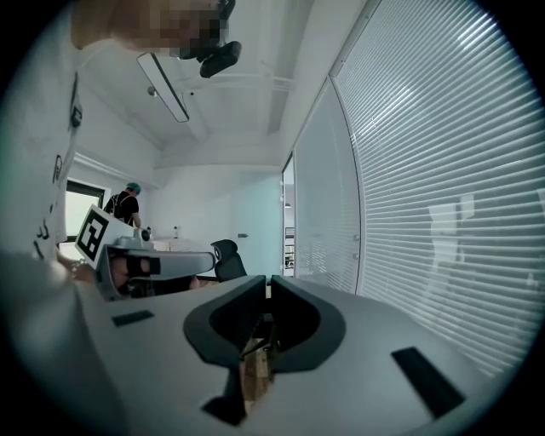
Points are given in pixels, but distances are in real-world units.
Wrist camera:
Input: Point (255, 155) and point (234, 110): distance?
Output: 1.10 metres
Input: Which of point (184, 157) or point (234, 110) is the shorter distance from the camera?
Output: point (234, 110)
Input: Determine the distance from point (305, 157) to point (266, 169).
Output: 1.51 metres
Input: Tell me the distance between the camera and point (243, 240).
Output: 2.57 metres
